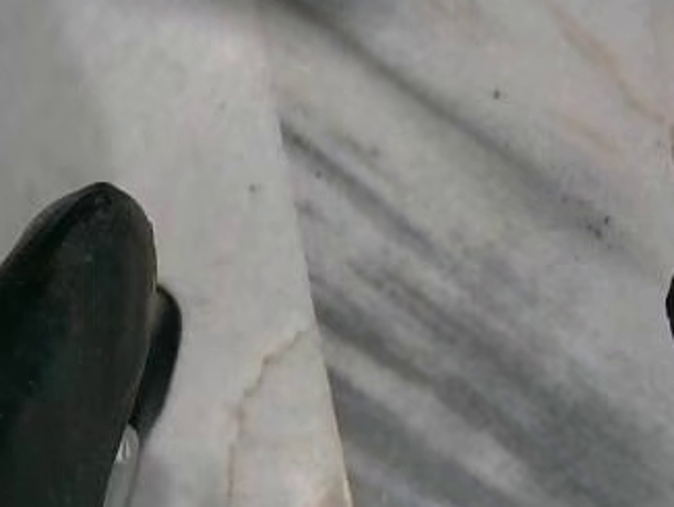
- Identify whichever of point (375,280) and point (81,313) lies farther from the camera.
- point (375,280)
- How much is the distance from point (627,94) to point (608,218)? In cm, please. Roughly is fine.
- 11cm
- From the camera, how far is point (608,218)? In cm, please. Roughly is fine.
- 70cm
